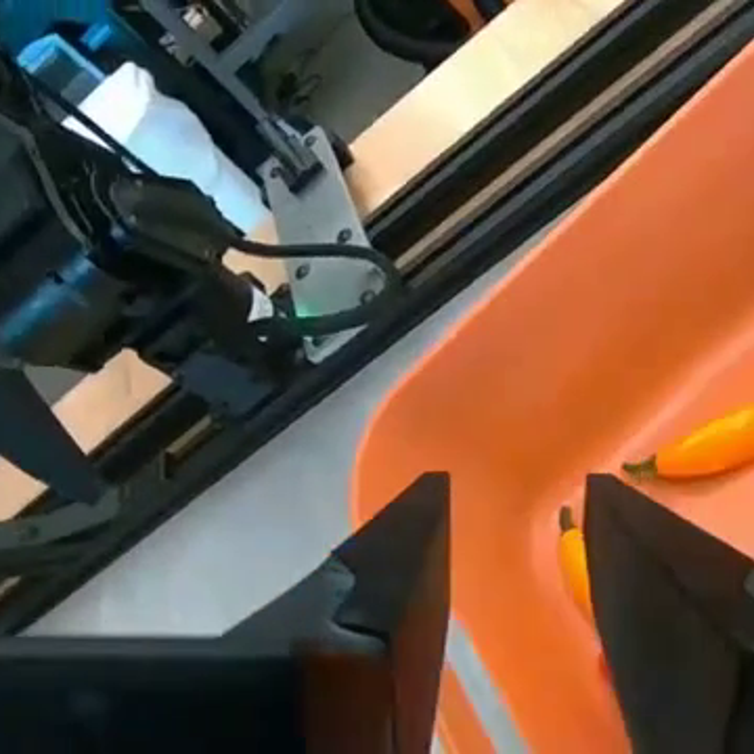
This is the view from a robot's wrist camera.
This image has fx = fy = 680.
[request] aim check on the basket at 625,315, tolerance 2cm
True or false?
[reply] false
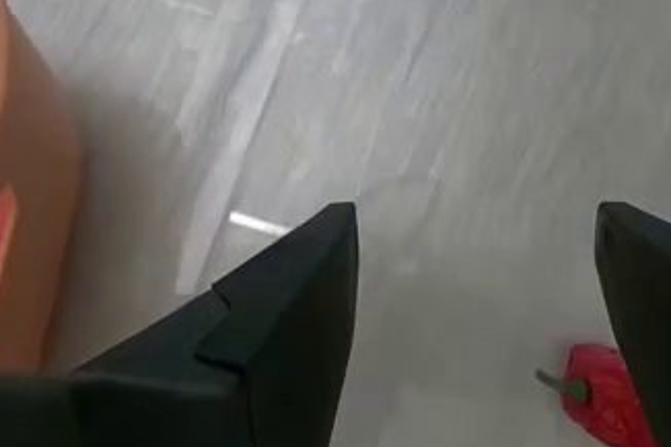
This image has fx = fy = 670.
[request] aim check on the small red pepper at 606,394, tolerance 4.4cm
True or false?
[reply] false
